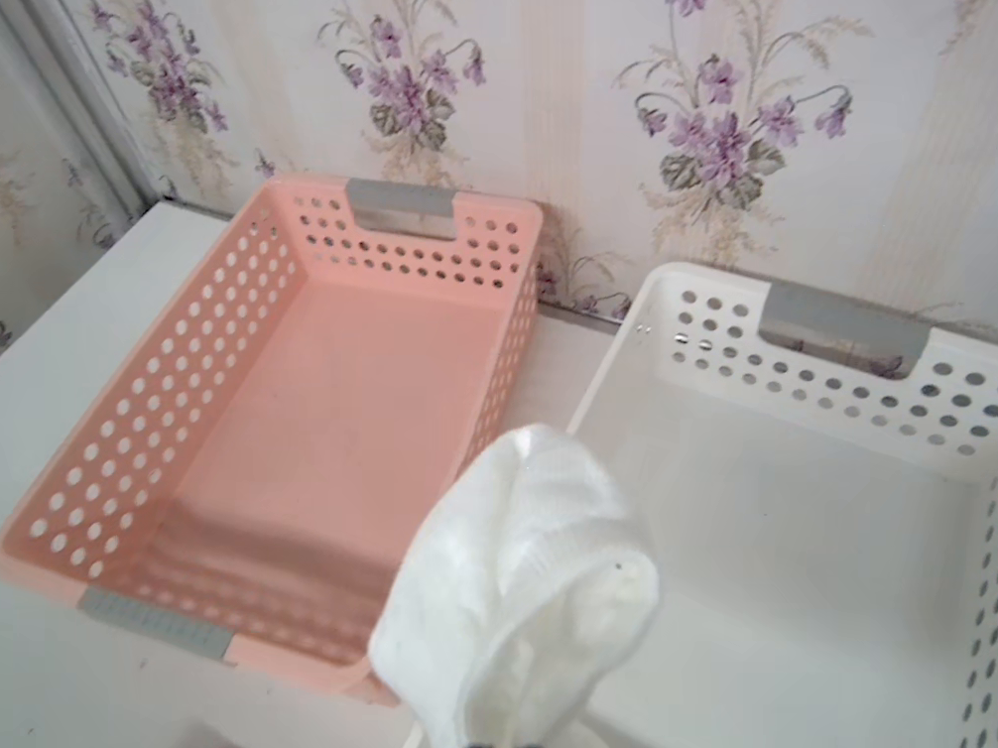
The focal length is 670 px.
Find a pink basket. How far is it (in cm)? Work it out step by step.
Location: (227, 503)
Endpoints: (175, 640), (387, 184)
Apparent size = √((387 - 175)² + (640 - 184)²) = 503 px
True size ≈ 29.5 cm
Depth = focal length × true size / apparent size = 670 × 29.5 / 503 = 39.3 cm
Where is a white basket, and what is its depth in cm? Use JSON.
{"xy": [829, 714], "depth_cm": 31.8}
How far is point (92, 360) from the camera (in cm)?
51.4
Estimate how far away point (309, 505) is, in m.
0.42
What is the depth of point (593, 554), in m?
0.11
